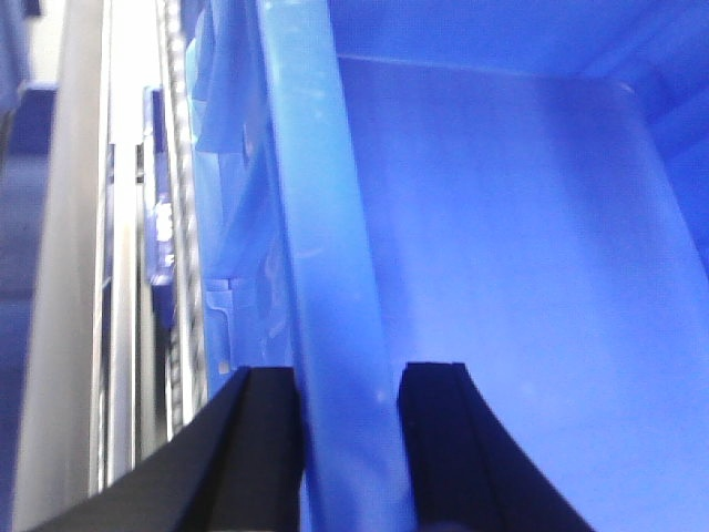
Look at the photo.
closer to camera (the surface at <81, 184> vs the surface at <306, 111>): surface at <306, 111>
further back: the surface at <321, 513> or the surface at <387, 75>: surface at <387, 75>
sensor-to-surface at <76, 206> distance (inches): 14.2
